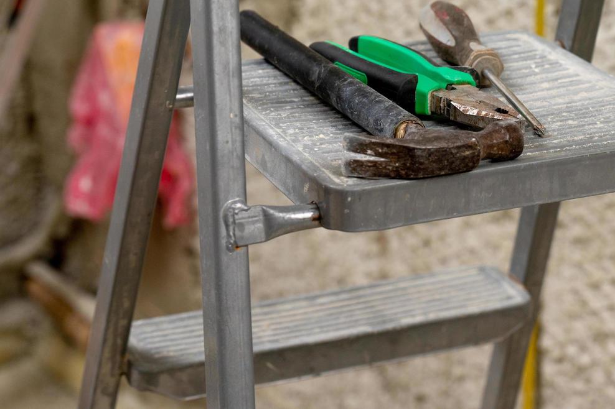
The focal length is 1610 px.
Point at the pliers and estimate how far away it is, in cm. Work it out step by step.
Position in the image: (418, 81)
Edges: (314, 43), (521, 122)
Size in the image = sqrt((521 - 314)^2 + (122 - 43)^2) = 222 px
Physical size ≈ 16.2 cm
Distance from the camera = focal length * physical size / size in the image = 1610 * 16.2 / 222 = 117.5 cm
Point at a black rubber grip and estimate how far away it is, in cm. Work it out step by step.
Position in the image: (323, 78)
Edges: (239, 14), (397, 128)
Size in the image = sqrt((397 - 239)^2 + (128 - 14)^2) = 195 px
Physical size ≈ 14.1 cm
Distance from the camera = focal length * physical size / size in the image = 1610 * 14.1 / 195 = 116.4 cm
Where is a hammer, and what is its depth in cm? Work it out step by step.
Position in the image: (380, 115)
Edges: (242, 41), (509, 159)
Size in the image = sqrt((509 - 242)^2 + (159 - 41)^2) = 292 px
Physical size ≈ 19.5 cm
Distance from the camera = focal length * physical size / size in the image = 1610 * 19.5 / 292 = 107.5 cm
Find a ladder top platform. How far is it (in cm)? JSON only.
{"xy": [546, 167], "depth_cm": 106.5}
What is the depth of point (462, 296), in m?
1.443
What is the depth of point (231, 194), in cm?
103.5
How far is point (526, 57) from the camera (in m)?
1.300
